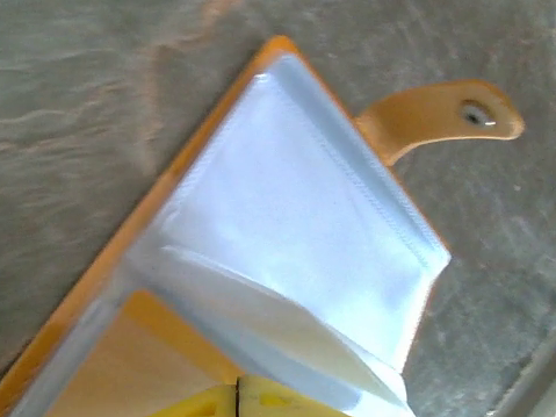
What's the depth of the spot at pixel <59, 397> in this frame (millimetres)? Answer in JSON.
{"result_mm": 91}
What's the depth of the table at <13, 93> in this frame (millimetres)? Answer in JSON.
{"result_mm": 94}
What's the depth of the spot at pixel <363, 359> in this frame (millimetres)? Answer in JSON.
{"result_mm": 140}
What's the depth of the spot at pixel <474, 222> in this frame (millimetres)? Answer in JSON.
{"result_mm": 203}
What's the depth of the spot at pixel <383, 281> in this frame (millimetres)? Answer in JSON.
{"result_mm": 154}
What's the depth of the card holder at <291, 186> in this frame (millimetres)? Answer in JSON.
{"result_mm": 132}
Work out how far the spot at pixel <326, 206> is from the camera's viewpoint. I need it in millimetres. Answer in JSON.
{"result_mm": 140}
